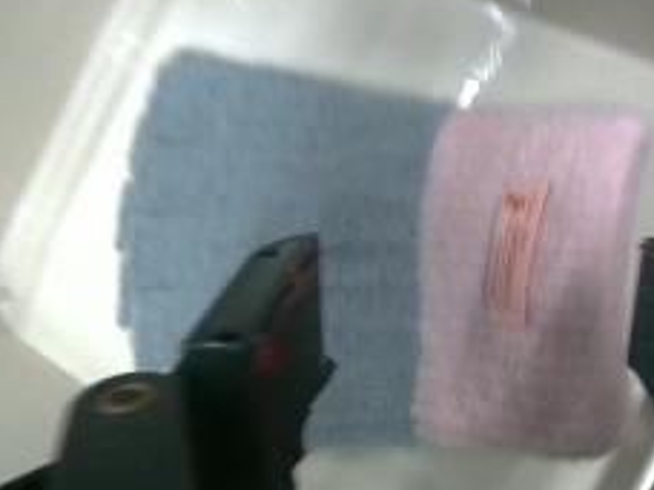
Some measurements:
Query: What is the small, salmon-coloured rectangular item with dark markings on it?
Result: It is a label attached to the pink knit material.
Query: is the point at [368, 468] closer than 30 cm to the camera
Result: yes
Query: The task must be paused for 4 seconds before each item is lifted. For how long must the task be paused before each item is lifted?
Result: 4 seconds
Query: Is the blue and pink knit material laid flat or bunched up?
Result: Laid flat
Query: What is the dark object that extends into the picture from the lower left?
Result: A black gripper finger
